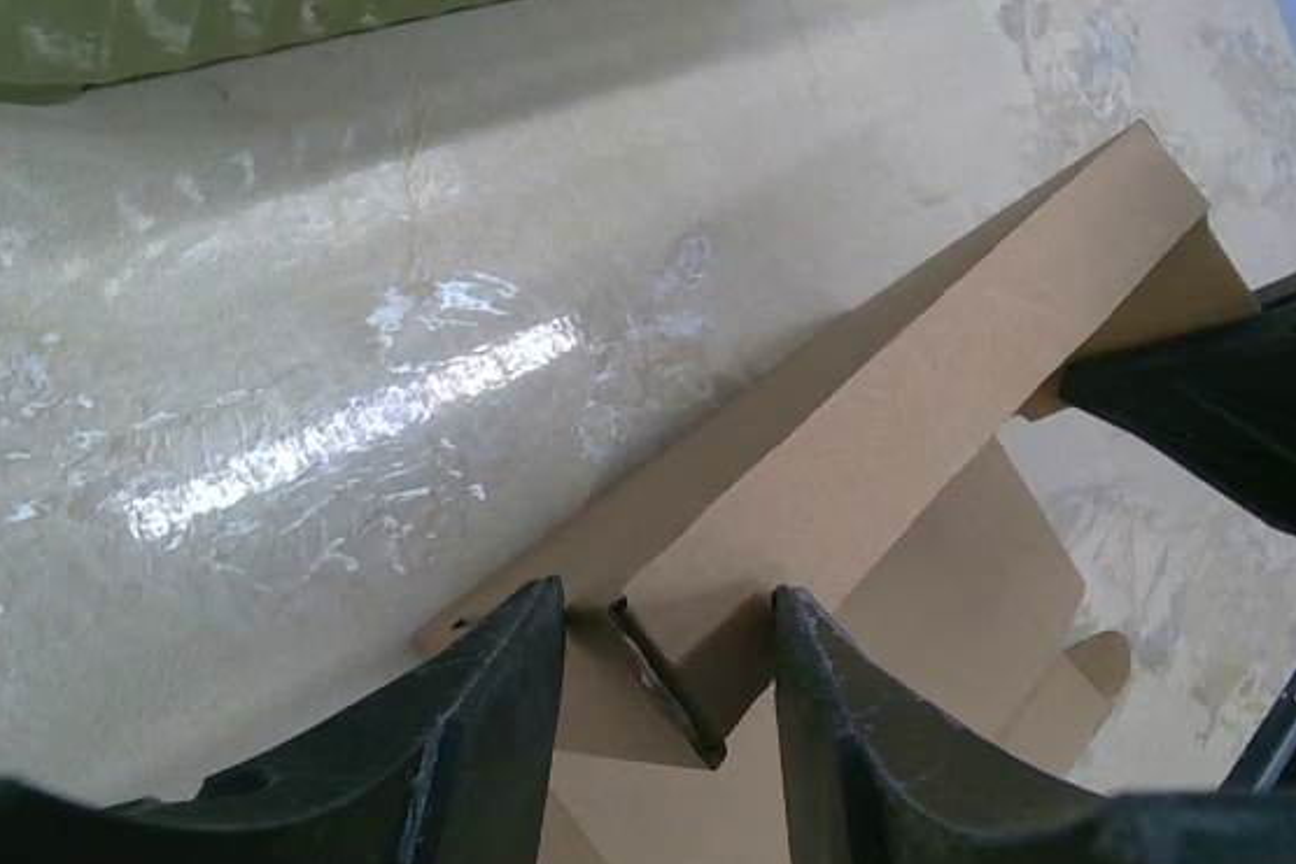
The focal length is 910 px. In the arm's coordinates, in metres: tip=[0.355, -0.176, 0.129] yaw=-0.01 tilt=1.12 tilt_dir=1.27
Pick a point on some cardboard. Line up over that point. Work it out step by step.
Cardboard: at (798, 485)
Going straight down, the gripper lands at: (666, 602)
Offset right in the picture ≈ 0.020 m
Offset up in the picture ≈ 0.019 m
Picture right, in the arm's axes = (cos(yaw), sin(yaw)) = (cos(-0.01), sin(-0.01)) = (1.000, -0.010)
Picture up, in the arm's axes = (-sin(yaw), cos(yaw)) = (0.010, 1.000)
Move = offset right * picture right + offset up * picture up = 0.020 * (1.000, -0.010) + 0.019 * (0.010, 1.000) = (0.020, 0.019) m
Target = tip + move = (0.355, -0.176) + (0.020, 0.019) = (0.375, -0.157) m
Length of the move = sqrt(0.020^2 + 0.019^2) = 0.028 m
Lined up before moving (within 0.02 m)? 0.028 >= 0.02, so no
